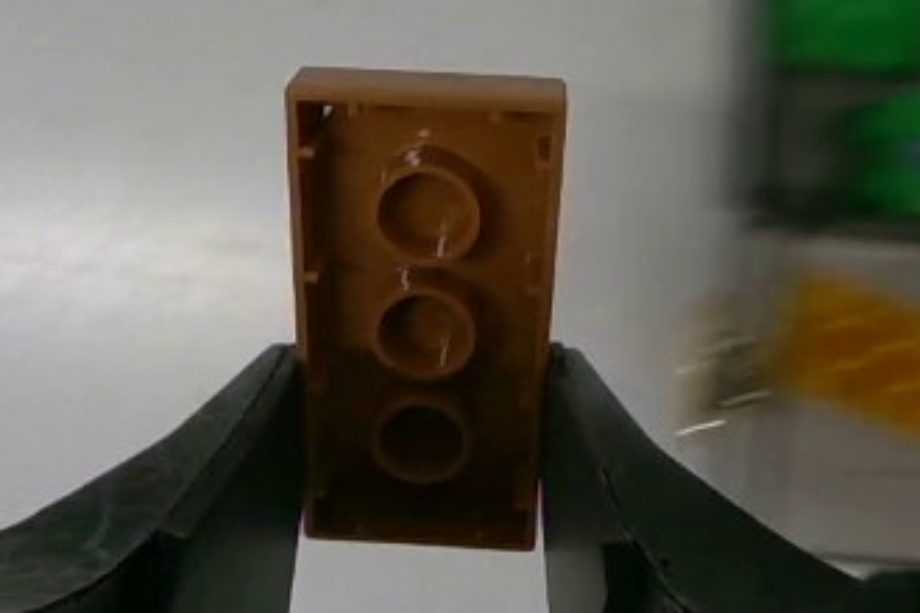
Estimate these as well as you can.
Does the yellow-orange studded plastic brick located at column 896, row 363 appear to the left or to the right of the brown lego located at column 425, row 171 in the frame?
right

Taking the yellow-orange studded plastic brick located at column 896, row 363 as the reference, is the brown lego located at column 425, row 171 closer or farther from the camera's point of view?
closer

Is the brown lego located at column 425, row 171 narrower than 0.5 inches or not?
No.

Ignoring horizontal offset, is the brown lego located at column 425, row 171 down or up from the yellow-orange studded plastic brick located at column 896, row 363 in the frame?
up

